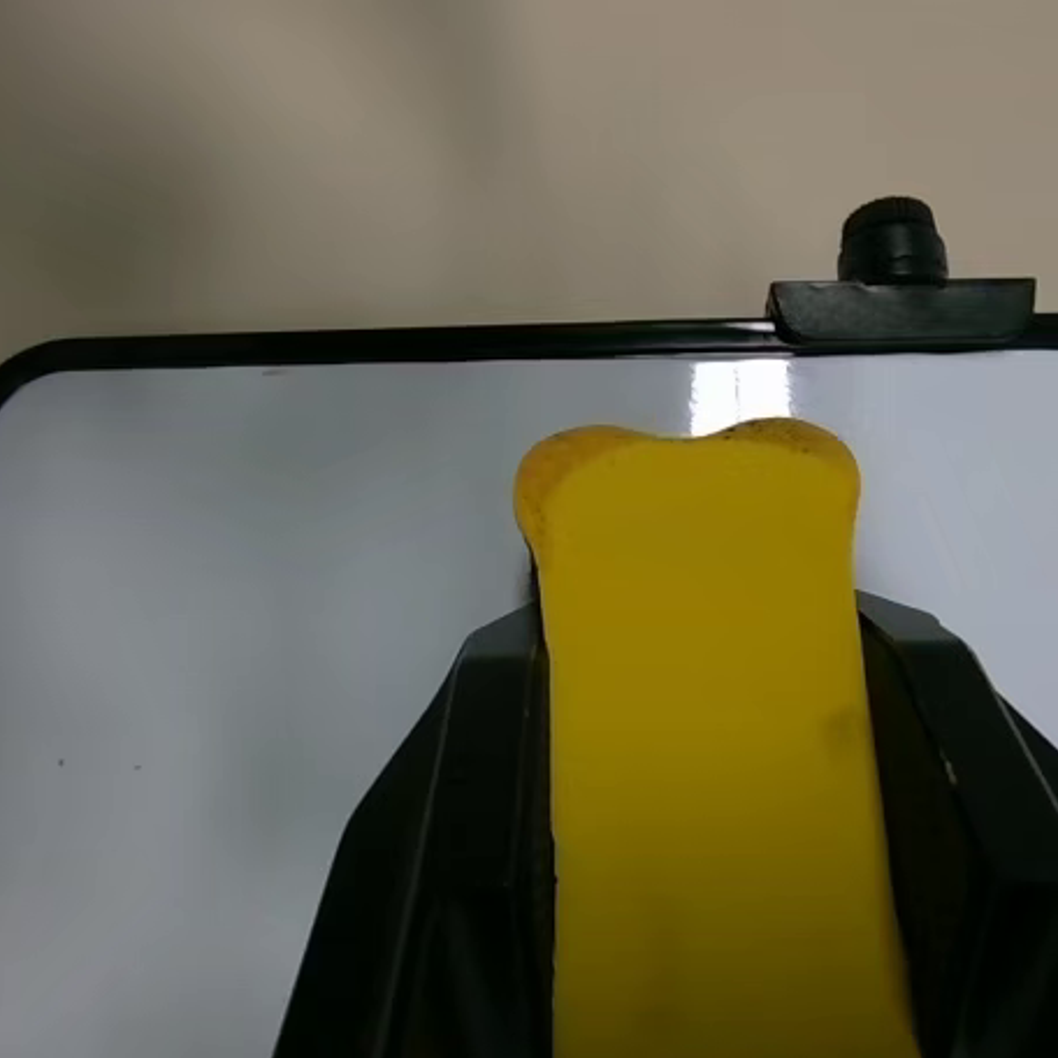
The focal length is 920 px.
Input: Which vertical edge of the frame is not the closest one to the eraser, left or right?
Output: left
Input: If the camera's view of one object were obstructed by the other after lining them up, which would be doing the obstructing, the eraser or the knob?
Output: the eraser
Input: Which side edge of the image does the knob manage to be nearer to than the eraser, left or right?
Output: right
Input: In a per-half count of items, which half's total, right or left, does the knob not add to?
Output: left
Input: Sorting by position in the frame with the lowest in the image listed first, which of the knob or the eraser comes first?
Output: the eraser
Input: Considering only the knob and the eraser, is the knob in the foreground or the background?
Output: the background
